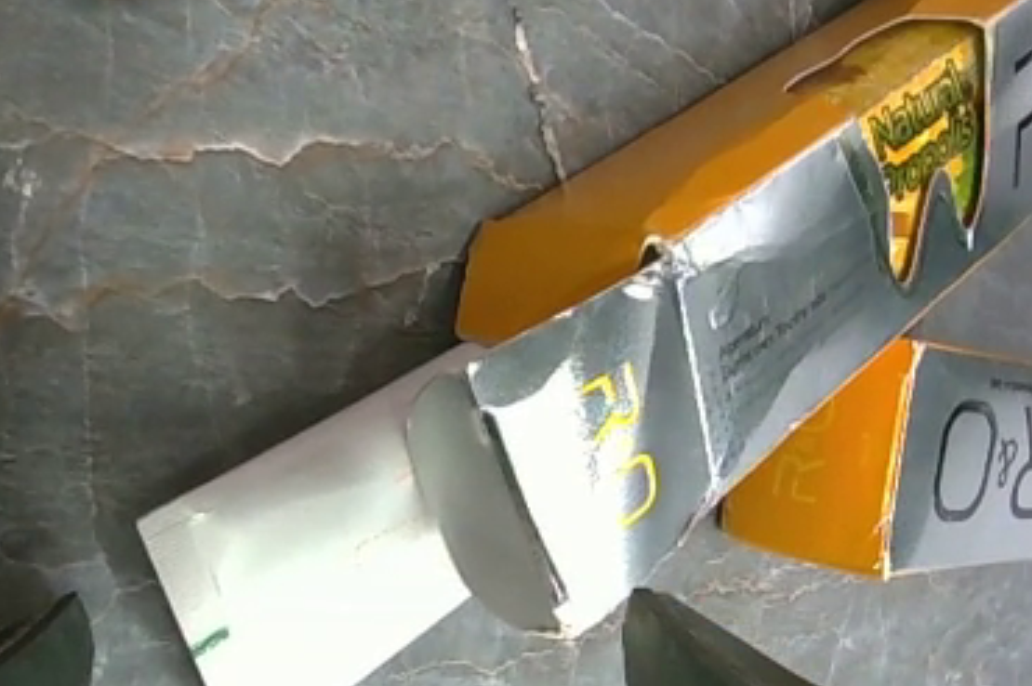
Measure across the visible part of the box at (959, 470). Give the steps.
True span ≈ 4.6 cm
Endpoints: (942, 567), (980, 355)
Span in pixels = √((980 - 942)² + (567 - 355)²) = 215 px
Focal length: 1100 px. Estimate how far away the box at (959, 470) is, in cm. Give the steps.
Depth = focal length × true span / span in pixels = 1100 × 4.6 / 215 = 23.5 cm
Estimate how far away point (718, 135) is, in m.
0.19
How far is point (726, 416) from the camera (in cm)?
17.2
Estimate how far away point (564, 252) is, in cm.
17.0
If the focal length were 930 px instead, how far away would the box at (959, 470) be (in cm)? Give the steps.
Depth = focal length × true span / span in pixels = 930 × 4.6 / 215 = 19.9 cm
